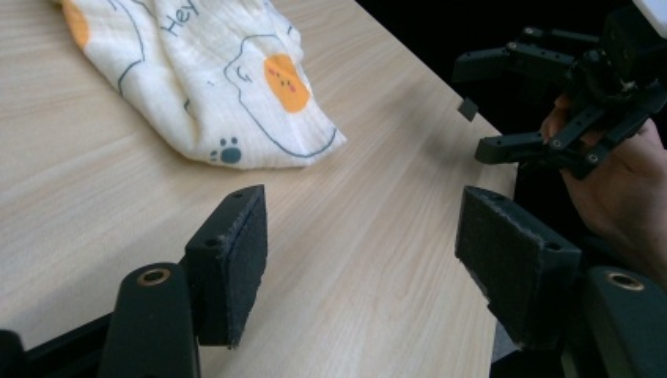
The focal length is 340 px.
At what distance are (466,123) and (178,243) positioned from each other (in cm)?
34.0

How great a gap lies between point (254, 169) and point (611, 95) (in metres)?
0.24

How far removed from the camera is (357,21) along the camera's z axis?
1.314ft

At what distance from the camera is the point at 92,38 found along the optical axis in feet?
0.56

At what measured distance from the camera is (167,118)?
0.16 meters

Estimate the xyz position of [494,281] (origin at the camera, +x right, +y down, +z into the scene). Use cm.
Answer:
(3.9, 2.2, 8.2)

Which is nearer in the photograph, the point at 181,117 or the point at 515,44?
the point at 181,117

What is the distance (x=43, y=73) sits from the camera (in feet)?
0.53

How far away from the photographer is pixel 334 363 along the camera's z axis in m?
0.15

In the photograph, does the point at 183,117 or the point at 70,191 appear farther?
the point at 183,117

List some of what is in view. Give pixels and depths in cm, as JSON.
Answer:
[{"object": "cloth", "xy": [197, 71], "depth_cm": 17.6}]

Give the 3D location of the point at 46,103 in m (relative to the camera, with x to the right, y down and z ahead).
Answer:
(-0.129, -0.039, 0.153)

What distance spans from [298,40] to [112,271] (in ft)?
0.63

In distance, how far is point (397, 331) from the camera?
0.590ft

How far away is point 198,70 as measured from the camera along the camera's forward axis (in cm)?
17.8

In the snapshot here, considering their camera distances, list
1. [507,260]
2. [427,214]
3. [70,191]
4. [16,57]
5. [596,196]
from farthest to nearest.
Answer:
[596,196]
[427,214]
[16,57]
[70,191]
[507,260]

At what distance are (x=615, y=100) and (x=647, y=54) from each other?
0.03m

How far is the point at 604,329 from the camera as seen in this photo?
5.4 cm
